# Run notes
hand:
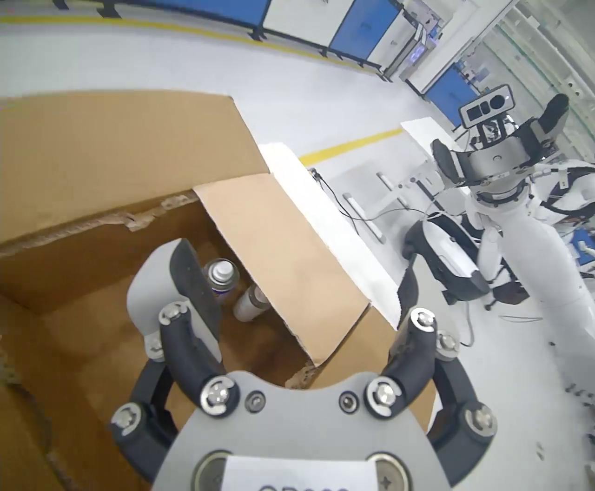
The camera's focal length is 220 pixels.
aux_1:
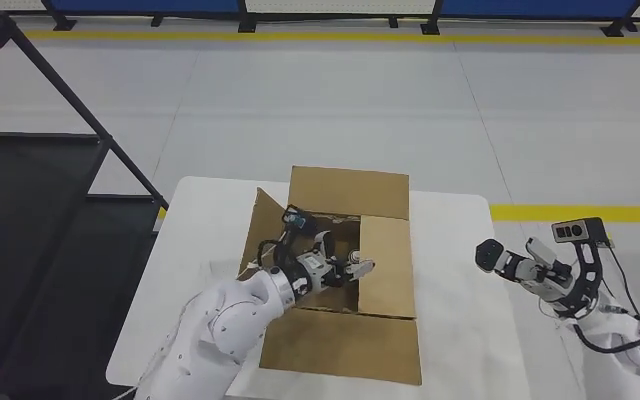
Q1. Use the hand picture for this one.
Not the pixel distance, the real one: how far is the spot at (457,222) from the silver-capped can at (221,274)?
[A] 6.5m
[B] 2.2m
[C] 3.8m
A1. B

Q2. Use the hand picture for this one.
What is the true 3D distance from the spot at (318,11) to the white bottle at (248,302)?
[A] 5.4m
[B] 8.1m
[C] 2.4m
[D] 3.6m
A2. D

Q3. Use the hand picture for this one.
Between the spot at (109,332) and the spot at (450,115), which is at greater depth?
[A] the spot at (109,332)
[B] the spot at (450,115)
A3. B

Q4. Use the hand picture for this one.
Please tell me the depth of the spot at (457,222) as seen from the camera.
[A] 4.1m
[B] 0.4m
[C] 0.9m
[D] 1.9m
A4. D

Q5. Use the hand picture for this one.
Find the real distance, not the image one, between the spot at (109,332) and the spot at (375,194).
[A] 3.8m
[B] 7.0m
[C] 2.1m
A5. C

